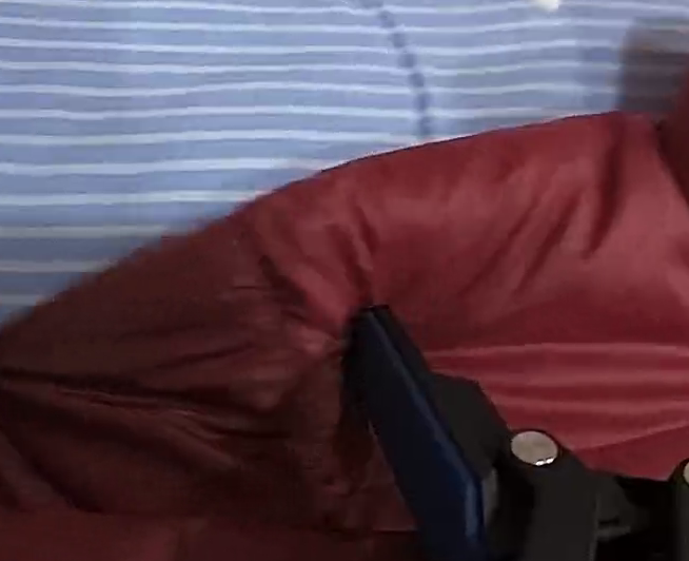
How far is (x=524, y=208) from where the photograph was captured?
11.8 cm

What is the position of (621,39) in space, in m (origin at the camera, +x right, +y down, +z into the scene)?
(0.083, -0.061, 0.164)

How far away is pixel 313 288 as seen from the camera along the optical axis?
0.362ft

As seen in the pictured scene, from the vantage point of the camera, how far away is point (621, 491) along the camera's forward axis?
0.087 meters

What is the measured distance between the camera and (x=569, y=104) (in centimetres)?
15.6

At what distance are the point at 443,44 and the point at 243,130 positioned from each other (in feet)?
0.189

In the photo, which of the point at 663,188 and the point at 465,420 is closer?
the point at 465,420

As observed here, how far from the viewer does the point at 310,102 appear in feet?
0.459

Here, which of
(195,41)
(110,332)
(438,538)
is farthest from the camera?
(195,41)

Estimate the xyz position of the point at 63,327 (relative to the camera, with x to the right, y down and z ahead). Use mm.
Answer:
(-48, 9, 105)

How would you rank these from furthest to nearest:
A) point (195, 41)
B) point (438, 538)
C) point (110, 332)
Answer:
point (195, 41)
point (110, 332)
point (438, 538)

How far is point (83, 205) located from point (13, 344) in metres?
0.031

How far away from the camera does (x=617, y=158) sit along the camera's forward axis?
0.126 metres

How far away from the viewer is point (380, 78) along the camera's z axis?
0.147 m

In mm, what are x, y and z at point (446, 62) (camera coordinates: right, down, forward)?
(27, -51, 152)

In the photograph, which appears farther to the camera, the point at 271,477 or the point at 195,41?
the point at 195,41

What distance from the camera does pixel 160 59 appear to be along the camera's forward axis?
132 millimetres

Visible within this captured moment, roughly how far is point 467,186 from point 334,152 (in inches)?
1.36

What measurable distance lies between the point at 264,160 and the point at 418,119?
0.126 feet

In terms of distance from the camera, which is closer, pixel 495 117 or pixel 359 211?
pixel 359 211

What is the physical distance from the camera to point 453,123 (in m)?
0.148

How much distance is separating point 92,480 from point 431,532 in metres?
0.056

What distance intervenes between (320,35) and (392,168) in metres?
0.051
